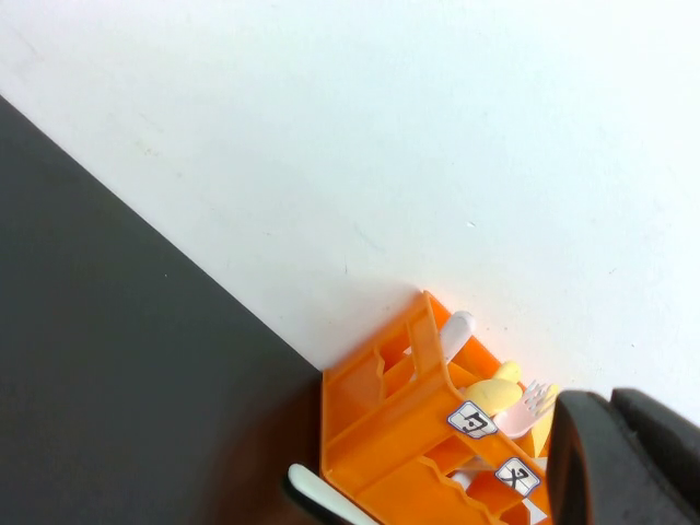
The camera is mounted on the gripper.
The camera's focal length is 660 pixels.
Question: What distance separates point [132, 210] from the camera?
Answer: 53.8 cm

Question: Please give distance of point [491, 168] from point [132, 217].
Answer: 28.9 cm

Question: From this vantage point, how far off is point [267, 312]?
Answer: 58.3 cm

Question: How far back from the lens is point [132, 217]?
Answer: 53.2 cm

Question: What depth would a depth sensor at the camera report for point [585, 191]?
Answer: 53.5 cm

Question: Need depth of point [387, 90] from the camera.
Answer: 49.9 cm

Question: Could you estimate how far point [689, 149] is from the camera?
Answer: 52.2 cm

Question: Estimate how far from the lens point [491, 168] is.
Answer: 52.6 cm

